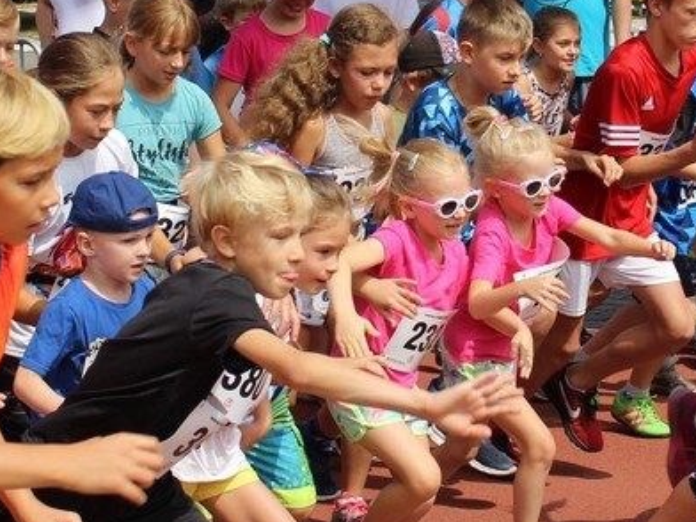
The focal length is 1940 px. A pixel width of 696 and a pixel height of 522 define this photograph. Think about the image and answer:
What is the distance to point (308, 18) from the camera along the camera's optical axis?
27.2 feet

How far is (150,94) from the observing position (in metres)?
6.73

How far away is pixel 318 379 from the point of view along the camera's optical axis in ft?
13.7

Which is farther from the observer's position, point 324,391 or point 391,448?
point 391,448

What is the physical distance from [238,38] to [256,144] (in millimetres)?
1532

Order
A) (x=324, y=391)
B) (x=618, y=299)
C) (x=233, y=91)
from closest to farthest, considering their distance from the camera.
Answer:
(x=324, y=391) < (x=233, y=91) < (x=618, y=299)

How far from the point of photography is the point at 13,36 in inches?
325

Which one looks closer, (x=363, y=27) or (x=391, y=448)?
(x=391, y=448)

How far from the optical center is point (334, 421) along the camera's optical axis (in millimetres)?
6524

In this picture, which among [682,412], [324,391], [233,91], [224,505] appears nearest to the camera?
[324,391]

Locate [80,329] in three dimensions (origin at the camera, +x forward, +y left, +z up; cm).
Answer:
(506, 69, -17)

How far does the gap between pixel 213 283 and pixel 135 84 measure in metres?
2.46

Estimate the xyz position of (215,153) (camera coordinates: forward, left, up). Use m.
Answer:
(6.79, 0.46, 0.38)

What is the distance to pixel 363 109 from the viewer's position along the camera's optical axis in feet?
22.8

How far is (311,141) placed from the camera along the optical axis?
6823 millimetres

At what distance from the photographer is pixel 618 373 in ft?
26.5

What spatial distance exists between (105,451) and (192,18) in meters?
3.36

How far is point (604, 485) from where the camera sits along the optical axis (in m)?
7.20

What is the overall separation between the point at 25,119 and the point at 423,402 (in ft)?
3.23

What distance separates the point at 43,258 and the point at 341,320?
110 cm

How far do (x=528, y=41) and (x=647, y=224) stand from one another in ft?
3.00

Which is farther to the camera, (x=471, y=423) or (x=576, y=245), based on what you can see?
(x=576, y=245)

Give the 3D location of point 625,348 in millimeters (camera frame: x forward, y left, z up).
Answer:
(7322, -1051, -332)
